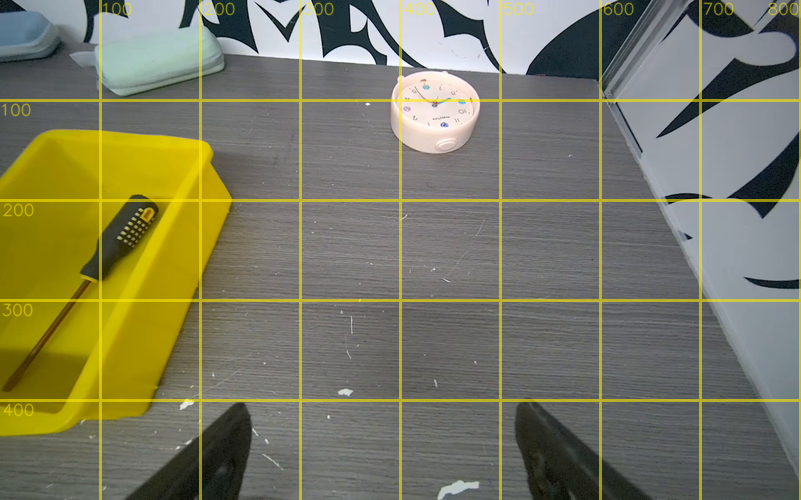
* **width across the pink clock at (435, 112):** 12cm
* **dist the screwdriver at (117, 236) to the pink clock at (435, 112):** 38cm
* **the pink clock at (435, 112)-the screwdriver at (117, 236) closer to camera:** the screwdriver
